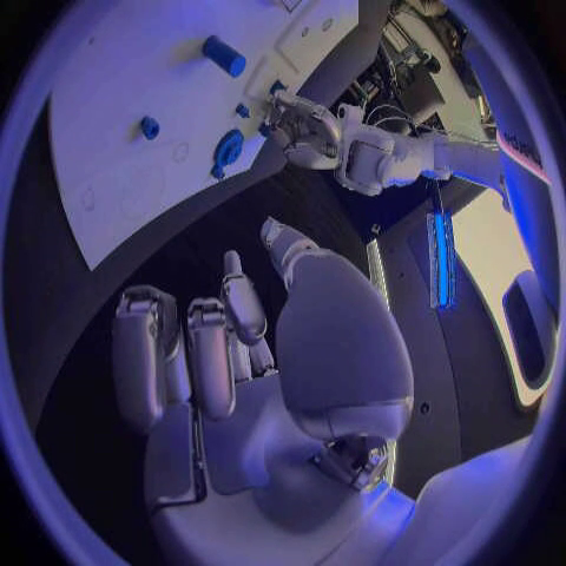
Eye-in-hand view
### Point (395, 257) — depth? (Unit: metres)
1.8 m

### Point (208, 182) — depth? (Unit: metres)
0.3 m

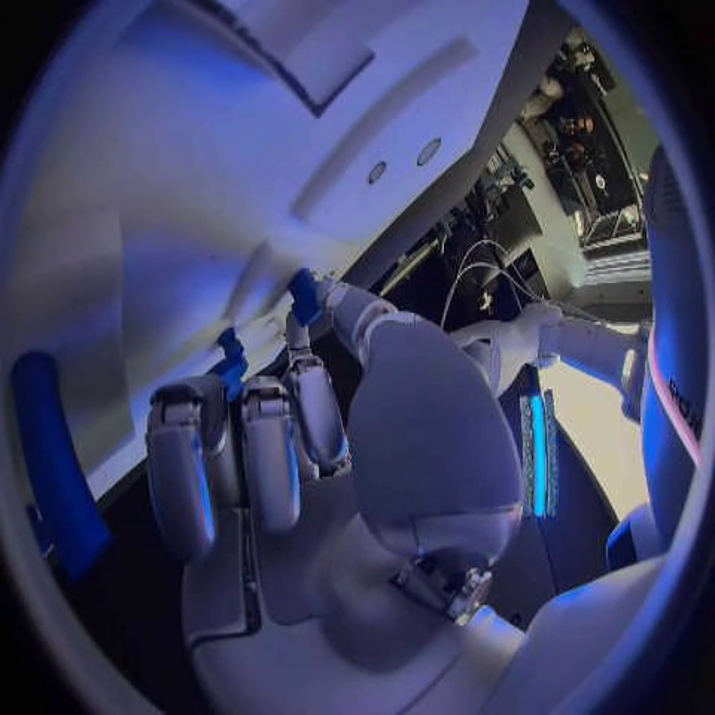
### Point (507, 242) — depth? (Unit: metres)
1.0 m

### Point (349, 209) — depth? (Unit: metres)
0.1 m

